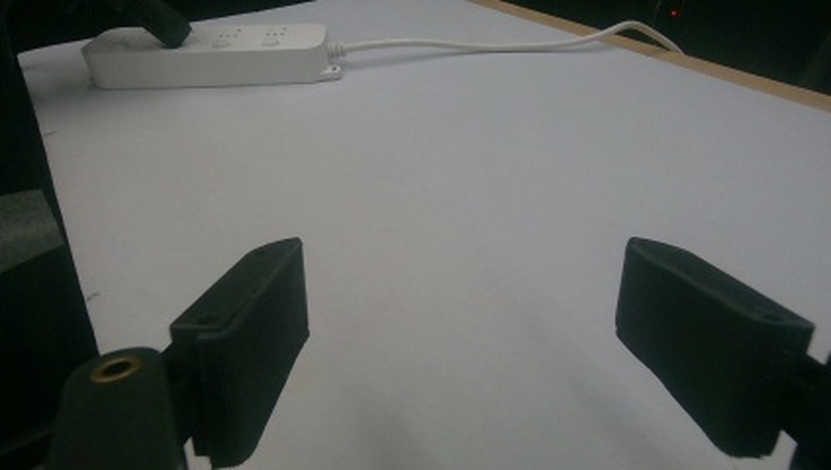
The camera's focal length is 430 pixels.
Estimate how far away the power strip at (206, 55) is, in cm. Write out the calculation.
Physical size ≈ 20.2 cm
Edge pixels: (85, 59), (328, 53)
Size in pixels = √((328 - 85)² + (59 - 53)²) = 243 px
Depth = focal length · physical size / size in pixels = 430 · 20.2 / 243 = 35.7 cm
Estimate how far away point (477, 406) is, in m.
0.160
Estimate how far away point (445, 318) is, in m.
0.190
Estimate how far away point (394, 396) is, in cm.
16.3
